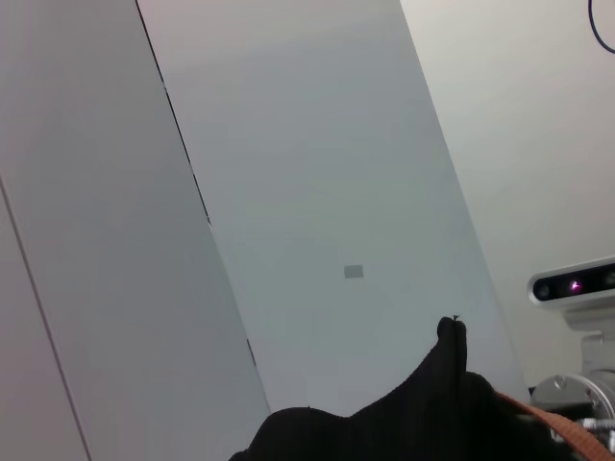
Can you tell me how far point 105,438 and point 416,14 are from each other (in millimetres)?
1270

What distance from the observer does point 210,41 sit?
3.111 feet

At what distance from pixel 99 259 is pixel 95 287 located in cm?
3.7

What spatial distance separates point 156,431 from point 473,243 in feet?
1.795

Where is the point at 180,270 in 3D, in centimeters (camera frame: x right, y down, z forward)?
(-17.2, 5.3, 83.5)

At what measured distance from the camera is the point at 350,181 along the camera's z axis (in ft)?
3.078

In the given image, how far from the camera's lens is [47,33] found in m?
0.703

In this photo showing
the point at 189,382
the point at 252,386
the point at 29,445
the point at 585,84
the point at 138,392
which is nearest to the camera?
the point at 29,445

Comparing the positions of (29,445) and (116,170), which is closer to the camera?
(29,445)

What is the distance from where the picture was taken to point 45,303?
580 millimetres

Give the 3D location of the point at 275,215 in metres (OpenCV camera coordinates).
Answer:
(-0.042, -0.029, 0.950)

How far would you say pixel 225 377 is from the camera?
2.862ft

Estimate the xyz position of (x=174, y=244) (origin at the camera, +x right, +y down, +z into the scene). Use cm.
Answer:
(-18.1, 1.6, 83.9)

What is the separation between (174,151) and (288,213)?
0.205 meters

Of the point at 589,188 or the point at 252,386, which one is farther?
the point at 589,188

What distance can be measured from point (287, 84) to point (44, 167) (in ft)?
1.423

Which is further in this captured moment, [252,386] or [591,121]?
[591,121]

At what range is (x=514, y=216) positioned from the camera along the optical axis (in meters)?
1.512

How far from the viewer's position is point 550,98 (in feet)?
4.819

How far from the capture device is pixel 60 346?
581mm

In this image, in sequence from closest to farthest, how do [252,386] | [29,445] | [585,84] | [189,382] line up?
[29,445] < [189,382] < [252,386] < [585,84]

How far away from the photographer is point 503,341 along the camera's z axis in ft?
3.047

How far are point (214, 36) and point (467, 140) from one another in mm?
811
